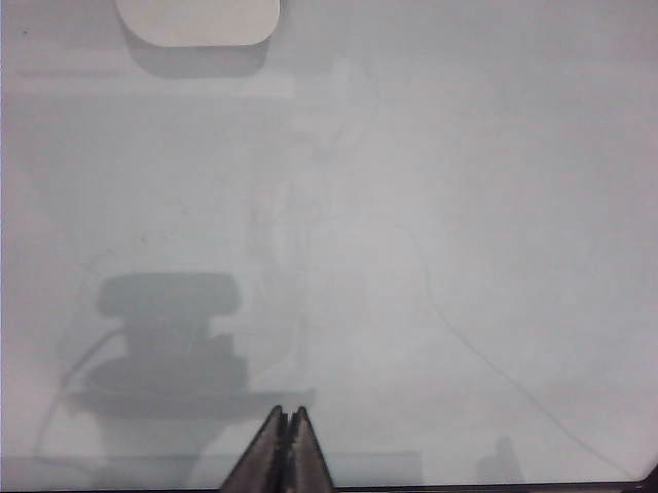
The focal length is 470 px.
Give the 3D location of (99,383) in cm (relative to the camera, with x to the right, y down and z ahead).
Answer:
(-12.5, 7.4, 25.0)

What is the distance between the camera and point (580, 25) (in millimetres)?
198

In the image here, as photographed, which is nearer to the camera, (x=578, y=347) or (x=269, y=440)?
(x=269, y=440)

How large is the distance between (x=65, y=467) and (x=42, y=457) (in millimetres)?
13

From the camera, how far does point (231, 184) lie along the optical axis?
226 millimetres

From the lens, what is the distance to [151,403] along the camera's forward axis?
0.254 metres

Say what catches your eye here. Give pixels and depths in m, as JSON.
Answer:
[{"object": "eraser", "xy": [197, 21], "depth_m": 0.181}]

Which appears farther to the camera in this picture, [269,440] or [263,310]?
[263,310]

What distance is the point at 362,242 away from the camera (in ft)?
0.781

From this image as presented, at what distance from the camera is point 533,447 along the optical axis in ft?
0.890

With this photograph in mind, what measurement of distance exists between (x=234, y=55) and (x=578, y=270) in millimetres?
197

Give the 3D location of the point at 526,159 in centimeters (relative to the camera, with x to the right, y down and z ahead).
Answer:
(9.1, -4.1, 22.3)

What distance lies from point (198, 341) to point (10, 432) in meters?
0.115

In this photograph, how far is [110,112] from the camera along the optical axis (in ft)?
0.691

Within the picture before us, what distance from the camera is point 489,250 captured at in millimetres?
241

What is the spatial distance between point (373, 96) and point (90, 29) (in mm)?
120

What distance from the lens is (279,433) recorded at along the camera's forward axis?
0.091 m
